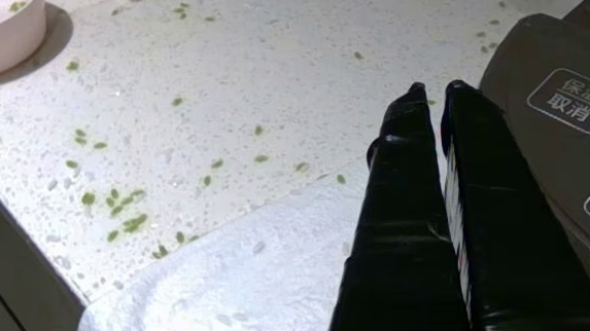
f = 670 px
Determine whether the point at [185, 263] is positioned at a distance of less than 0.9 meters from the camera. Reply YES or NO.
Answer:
YES.
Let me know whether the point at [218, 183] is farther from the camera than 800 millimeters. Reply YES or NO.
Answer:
NO.
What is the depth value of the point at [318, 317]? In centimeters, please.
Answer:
35.3 centimeters.
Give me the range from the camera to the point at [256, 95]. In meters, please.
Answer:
0.489 meters.
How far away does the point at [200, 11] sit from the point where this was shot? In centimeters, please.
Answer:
56.8 centimeters.
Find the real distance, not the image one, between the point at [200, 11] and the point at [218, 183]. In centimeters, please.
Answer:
19.7 centimeters.
